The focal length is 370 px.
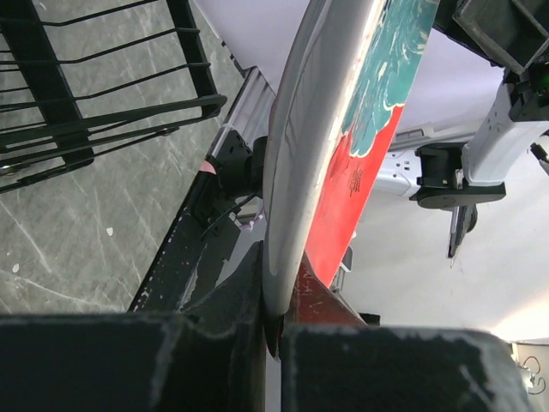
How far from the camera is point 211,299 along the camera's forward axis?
9.0 centimetres

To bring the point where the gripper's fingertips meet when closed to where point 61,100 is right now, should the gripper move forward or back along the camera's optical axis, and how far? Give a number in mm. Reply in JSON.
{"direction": "forward", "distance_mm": 225}

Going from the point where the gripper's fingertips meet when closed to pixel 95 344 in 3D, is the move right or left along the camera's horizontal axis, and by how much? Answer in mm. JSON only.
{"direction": "left", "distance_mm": 19}

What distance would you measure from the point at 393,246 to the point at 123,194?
1.131 metres

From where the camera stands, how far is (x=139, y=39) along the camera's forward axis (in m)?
0.541

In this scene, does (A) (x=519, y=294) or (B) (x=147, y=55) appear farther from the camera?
(A) (x=519, y=294)

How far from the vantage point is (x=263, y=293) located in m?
0.092

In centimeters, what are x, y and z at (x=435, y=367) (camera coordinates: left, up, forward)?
(-1.4, -1.4, 3.1)

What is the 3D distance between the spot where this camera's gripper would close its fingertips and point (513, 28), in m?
0.186

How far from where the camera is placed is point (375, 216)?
1.227 metres

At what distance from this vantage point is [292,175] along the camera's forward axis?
0.083 meters

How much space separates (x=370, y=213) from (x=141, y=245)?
34.00 inches

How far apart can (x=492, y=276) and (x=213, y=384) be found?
1747 mm

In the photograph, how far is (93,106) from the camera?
1.527 ft

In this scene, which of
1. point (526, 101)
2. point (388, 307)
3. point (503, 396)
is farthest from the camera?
point (388, 307)

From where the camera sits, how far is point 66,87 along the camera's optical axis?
1.223ft

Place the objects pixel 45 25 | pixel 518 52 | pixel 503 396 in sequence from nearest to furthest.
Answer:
pixel 503 396
pixel 518 52
pixel 45 25

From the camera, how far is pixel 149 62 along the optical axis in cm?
55.0

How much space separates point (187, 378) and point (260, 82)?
0.815 m

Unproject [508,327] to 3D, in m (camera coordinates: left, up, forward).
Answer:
(-1.217, -0.632, 1.835)

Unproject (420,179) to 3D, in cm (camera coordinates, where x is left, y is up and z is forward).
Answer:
(-21.9, 3.9, 54.1)

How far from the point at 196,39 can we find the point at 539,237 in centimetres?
143.4

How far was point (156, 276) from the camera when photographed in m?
0.507

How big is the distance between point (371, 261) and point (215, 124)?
104.9cm

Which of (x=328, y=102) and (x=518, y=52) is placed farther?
(x=518, y=52)

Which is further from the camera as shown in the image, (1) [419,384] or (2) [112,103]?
(2) [112,103]

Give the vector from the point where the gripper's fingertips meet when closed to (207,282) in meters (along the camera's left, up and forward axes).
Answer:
(0.107, -0.101, 0.431)
